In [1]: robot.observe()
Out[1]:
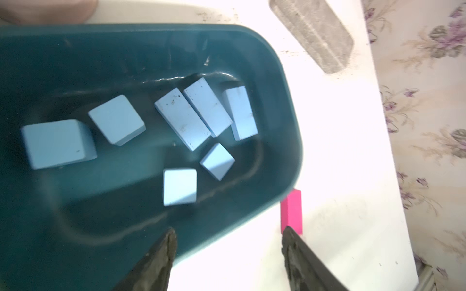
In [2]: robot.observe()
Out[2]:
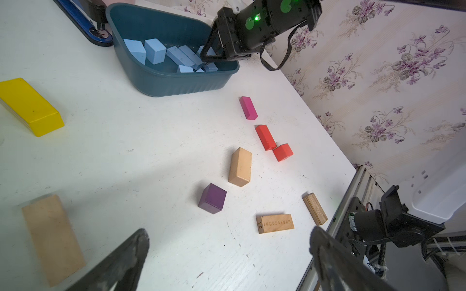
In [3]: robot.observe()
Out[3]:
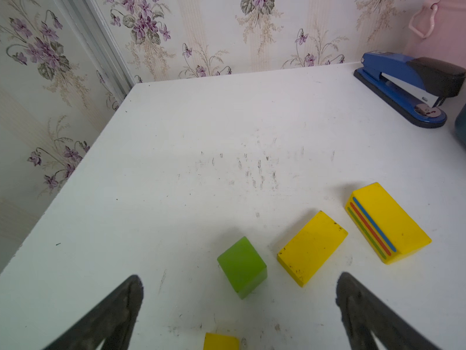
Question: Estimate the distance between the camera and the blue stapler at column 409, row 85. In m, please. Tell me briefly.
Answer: Roughly 0.254 meters.

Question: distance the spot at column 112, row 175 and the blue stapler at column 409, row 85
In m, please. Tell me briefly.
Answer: Just about 0.425 meters.

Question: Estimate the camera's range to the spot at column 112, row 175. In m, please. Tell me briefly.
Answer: Roughly 0.283 meters.

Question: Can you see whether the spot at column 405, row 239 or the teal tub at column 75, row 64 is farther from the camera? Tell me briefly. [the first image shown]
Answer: The spot at column 405, row 239 is farther.

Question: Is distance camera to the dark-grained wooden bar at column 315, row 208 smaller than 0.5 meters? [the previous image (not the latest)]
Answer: yes

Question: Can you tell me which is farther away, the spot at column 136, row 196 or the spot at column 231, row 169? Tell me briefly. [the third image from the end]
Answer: I think the spot at column 231, row 169.

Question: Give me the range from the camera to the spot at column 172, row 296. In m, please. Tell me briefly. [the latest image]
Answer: Its depth is about 0.178 meters.

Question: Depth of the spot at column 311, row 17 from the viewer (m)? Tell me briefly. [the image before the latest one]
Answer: 0.211 meters, roughly.

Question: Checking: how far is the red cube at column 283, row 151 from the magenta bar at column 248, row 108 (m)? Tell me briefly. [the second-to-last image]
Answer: 0.132 meters or so.

